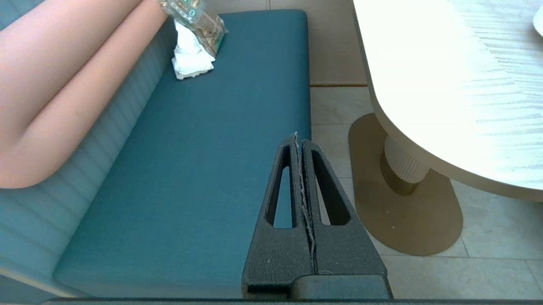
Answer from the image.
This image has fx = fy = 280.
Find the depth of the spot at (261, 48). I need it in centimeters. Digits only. 106.9
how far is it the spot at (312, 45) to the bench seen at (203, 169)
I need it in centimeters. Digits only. 106.8
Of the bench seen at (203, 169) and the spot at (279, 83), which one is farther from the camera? spot at (279, 83)
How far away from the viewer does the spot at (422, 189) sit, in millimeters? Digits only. 1146
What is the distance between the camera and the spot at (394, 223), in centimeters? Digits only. 106.4
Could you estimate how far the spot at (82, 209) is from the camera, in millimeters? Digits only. 674
